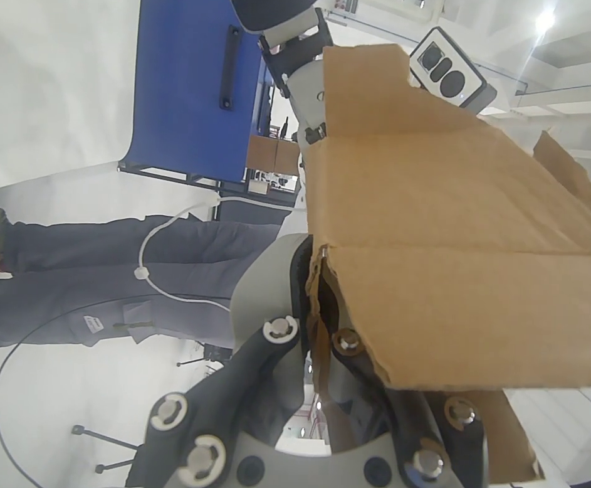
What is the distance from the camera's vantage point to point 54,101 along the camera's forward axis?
331 mm

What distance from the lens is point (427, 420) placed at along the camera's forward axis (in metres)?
0.062

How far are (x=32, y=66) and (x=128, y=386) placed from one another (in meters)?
2.750

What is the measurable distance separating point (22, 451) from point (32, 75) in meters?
1.756

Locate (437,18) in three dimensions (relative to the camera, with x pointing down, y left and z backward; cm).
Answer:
(-396.6, -248.6, -515.6)

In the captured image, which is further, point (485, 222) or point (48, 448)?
point (48, 448)

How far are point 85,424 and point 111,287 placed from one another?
1.624 m

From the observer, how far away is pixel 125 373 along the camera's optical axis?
2.369 meters

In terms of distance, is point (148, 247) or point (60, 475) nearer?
point (148, 247)

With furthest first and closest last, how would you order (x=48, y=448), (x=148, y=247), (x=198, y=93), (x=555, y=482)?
(x=48, y=448), (x=148, y=247), (x=198, y=93), (x=555, y=482)

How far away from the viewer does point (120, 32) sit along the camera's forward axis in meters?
0.436

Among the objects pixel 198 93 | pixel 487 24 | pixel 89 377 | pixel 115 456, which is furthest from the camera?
pixel 487 24

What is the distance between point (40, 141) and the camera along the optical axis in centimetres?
32.3

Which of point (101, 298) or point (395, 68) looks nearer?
point (395, 68)

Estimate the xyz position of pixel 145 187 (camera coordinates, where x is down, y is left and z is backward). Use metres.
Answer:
(-0.400, 1.065, -2.210)

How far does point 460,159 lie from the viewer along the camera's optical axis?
120 millimetres

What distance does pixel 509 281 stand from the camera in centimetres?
8.4

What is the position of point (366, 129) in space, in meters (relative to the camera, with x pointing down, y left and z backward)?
(-0.049, -0.030, -0.130)

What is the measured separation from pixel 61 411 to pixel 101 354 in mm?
462

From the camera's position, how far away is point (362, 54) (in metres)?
0.133

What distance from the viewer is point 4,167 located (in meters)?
0.281

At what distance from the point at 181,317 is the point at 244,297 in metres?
0.800
